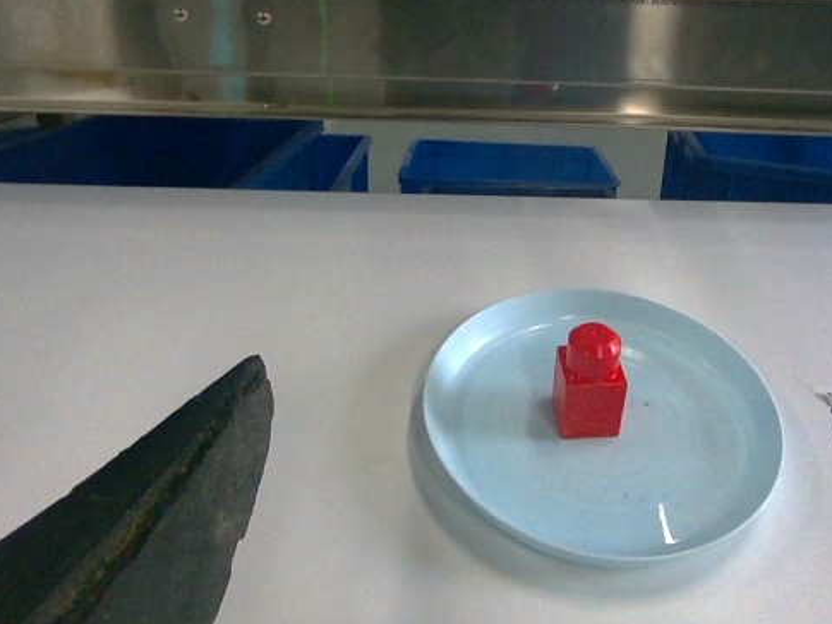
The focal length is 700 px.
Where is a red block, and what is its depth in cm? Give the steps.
Position in the image: (590, 384)
Opposite edges: (590, 323), (590, 438)
Size in the image = 438 − 323 = 115 px
Real size ≈ 5.9 cm
Depth = focal length × real size / size in the image = 700 × 5.9 / 115 = 35.9 cm
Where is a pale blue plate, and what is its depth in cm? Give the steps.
Position in the image: (690, 474)
Opposite edges: (430, 365), (770, 489)
Size in the image = √((770 − 430)² + (489 − 365)²) = 362 px
Real size ≈ 17.6 cm
Depth = focal length × real size / size in the image = 700 × 17.6 / 362 = 34.0 cm
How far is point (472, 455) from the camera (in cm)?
34.3
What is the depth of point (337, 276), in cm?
47.6
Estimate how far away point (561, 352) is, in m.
0.354
